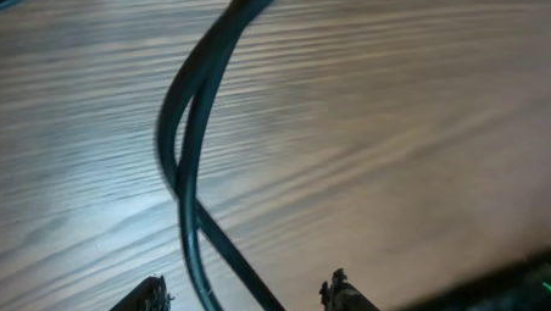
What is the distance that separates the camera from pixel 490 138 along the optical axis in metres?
0.31

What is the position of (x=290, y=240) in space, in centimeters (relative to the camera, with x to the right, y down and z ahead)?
(1.0, 5.8, 27.2)

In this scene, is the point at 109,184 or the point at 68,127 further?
the point at 109,184

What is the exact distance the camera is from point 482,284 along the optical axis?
42.6 centimetres

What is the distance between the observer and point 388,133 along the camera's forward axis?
261 mm

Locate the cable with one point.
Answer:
(184, 193)

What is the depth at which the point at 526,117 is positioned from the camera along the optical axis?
0.32m

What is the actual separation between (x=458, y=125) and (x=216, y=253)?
0.624ft

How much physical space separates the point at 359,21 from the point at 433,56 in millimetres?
63

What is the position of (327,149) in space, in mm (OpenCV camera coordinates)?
(31, -4, 245)

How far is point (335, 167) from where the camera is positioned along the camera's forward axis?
0.26 metres

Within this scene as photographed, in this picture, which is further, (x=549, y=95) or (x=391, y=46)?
(x=549, y=95)

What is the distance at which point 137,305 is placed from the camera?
3.00 inches

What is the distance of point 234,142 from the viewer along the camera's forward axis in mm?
214

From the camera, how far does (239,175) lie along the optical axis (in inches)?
8.90

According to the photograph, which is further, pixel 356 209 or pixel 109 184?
pixel 356 209

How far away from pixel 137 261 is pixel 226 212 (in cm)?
5.9

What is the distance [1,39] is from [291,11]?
12.4cm
